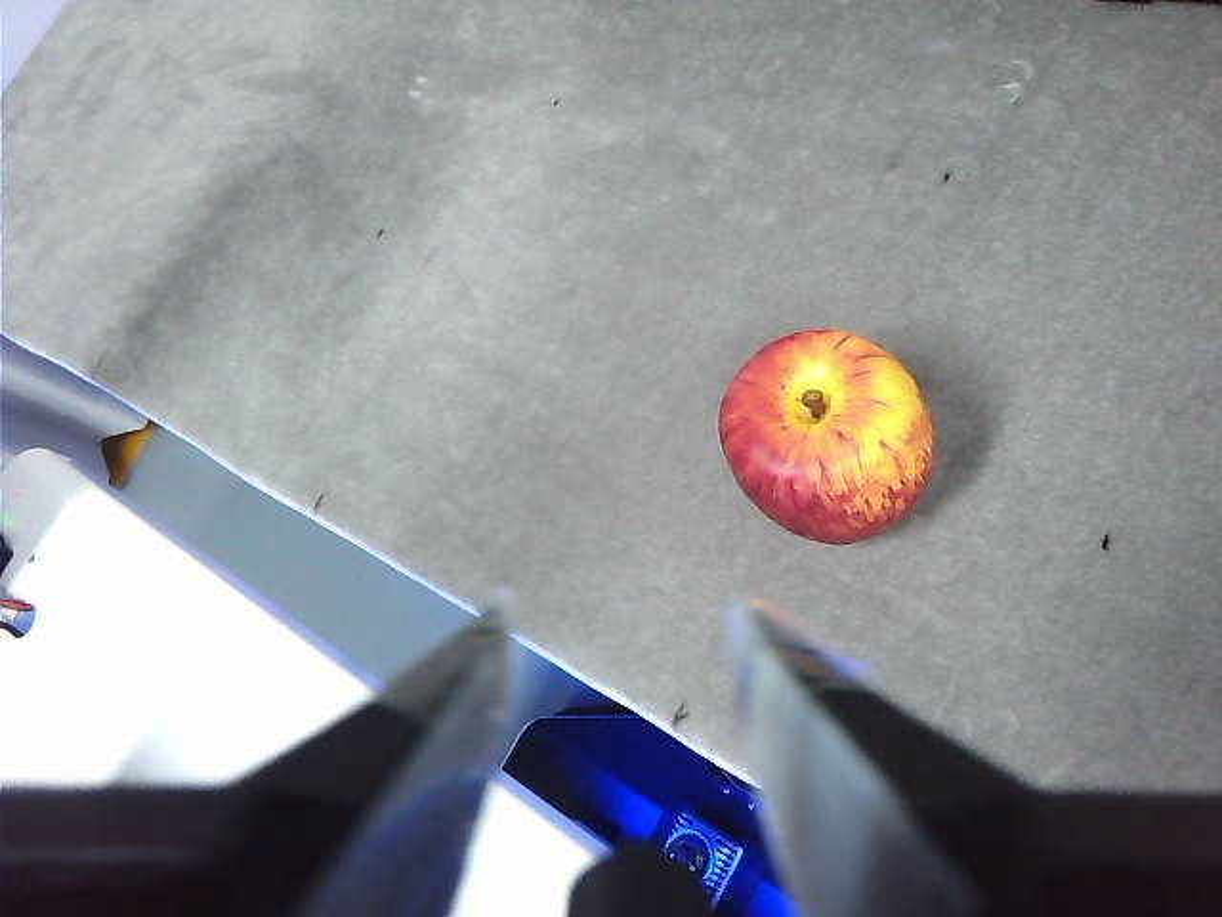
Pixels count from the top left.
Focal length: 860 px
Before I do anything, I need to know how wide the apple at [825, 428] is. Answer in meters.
0.07
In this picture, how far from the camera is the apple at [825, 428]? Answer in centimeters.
28
